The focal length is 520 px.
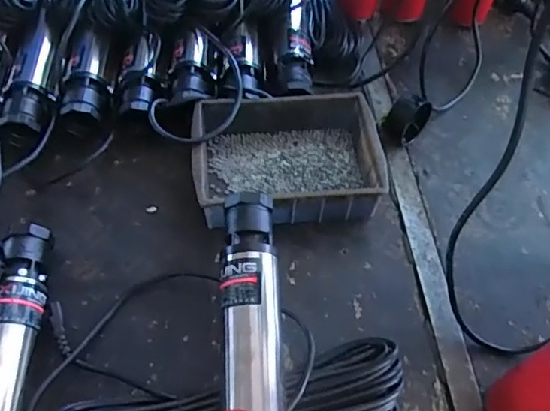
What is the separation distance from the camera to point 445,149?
0.793 meters

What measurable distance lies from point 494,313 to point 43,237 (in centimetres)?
56.6

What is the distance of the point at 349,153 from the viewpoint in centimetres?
77.0

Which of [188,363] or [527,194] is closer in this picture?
[188,363]

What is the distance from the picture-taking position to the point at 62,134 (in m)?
0.747

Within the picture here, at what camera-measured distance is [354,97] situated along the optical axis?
75.2 centimetres

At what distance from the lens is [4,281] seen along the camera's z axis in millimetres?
580

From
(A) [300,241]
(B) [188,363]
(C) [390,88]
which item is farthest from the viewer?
(C) [390,88]

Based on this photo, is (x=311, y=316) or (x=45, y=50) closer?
(x=311, y=316)

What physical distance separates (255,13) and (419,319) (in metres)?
0.531

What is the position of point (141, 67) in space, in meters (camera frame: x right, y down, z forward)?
(-0.204, -0.212, 0.799)

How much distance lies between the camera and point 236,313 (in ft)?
1.713

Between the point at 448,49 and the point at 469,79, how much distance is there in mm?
83

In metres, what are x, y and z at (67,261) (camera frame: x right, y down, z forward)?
(-0.263, 0.071, 0.663)

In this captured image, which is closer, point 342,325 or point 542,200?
point 342,325

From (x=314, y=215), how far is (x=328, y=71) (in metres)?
0.295

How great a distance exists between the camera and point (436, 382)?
1.944 ft

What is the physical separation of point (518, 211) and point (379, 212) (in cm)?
20.7

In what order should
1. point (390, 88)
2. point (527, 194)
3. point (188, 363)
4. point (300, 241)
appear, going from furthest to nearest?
point (390, 88)
point (527, 194)
point (300, 241)
point (188, 363)

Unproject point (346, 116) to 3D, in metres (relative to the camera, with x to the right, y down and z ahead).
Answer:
(0.106, -0.133, 0.776)

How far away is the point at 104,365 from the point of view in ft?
1.957

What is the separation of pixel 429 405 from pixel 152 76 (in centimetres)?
58.7

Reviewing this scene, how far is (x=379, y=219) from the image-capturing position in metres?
0.717
